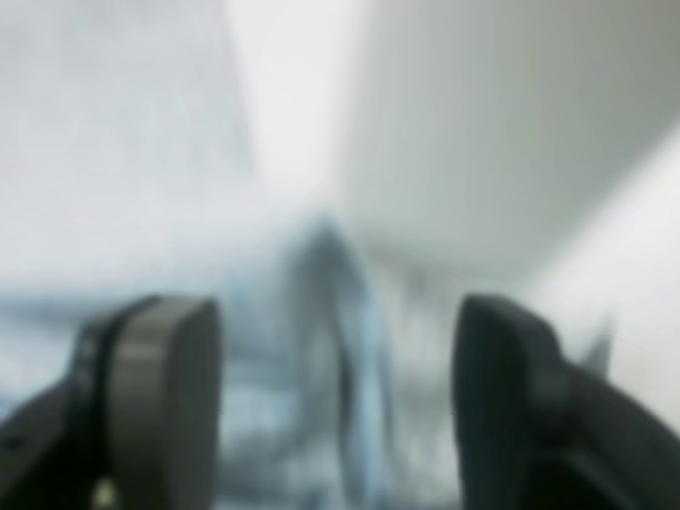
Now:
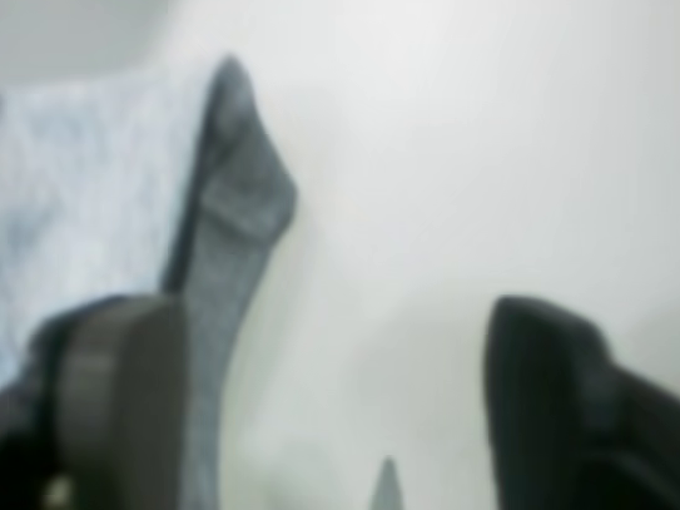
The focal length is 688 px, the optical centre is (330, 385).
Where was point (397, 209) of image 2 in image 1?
hidden
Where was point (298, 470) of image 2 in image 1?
out of view
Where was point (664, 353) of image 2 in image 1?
out of view
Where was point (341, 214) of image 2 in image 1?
hidden
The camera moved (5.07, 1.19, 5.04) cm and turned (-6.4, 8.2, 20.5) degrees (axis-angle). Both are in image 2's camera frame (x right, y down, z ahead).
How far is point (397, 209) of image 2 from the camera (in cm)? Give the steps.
Match in image 1: hidden, so can't triangulate
Estimated depth ≈ 16.0 cm
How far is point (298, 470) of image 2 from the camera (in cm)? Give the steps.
Match in image 1: out of view, so can't triangulate
Estimated depth ≈ 16.5 cm
